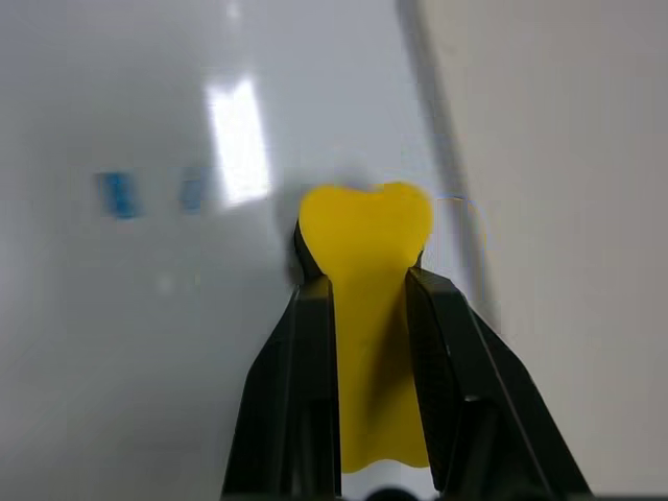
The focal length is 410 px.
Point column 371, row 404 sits 3.7 inches from the camera.
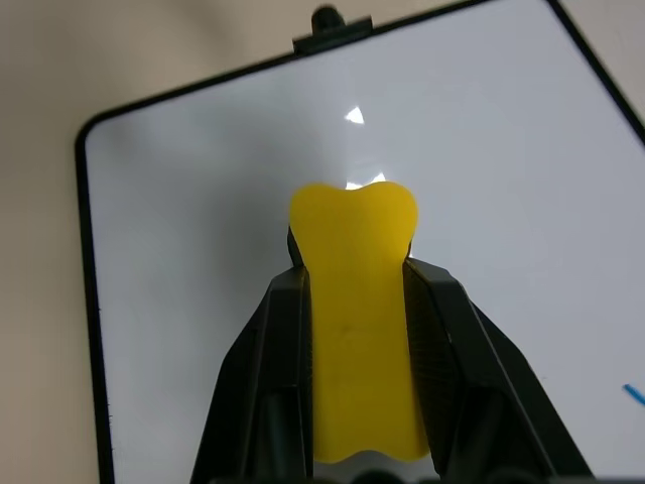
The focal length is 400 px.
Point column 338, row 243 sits 3.8 inches from the camera.
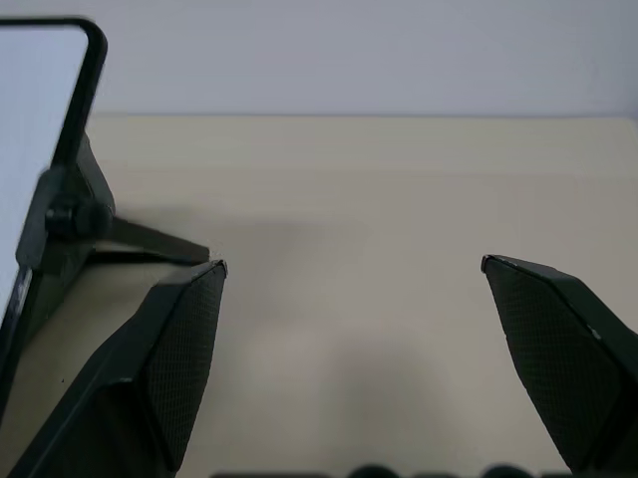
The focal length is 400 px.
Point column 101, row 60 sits 5.6 inches from the camera.
